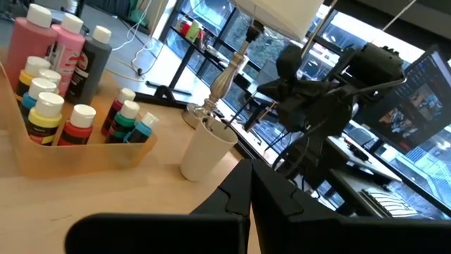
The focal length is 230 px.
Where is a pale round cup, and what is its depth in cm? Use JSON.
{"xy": [210, 144], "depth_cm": 42.9}
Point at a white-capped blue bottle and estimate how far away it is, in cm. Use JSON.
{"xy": [138, 136], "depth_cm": 39.3}
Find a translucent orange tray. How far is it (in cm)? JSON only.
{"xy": [44, 161], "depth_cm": 28.4}
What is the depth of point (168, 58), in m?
4.29
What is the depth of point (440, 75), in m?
0.89
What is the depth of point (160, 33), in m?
4.85
